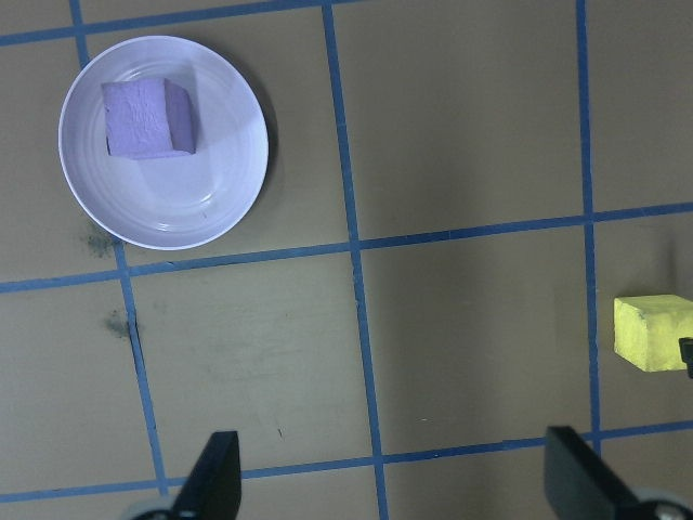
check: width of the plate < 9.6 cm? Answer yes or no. No.
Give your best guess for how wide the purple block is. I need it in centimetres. 7.4 cm.
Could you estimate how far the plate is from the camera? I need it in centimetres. 50.1 cm.
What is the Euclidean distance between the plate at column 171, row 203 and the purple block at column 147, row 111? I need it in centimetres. 10.1 cm.
